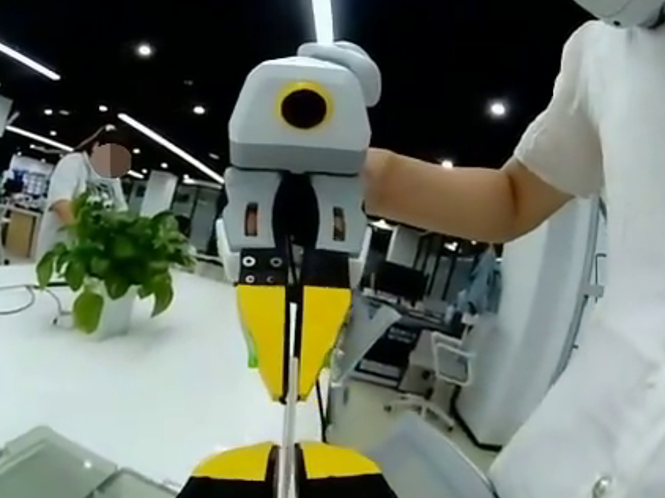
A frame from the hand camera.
The distance from the camera to the point at (292, 393) is 0.11 meters.
The z-distance from the camera to the point at (429, 479) is 0.24 meters.
In camera coordinates, the point at (189, 79) has a depth of 3.51 meters.
Of the point at (38, 399) and the point at (383, 322), the one farther from the camera is the point at (383, 322).
From where the picture was taken, the point at (175, 475) is about 0.28 meters away.
The camera sees the point at (497, 323) at a depth of 2.46 meters.
